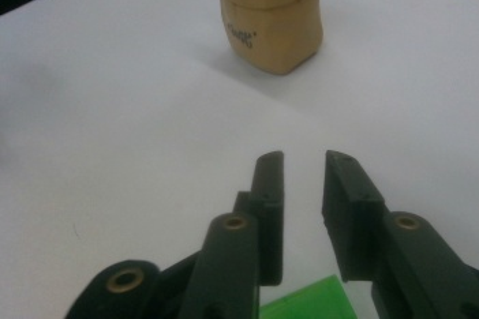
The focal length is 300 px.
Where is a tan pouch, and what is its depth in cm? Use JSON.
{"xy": [270, 19], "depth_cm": 20.8}
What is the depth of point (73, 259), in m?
0.176
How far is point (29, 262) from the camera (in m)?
0.178
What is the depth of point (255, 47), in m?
0.231
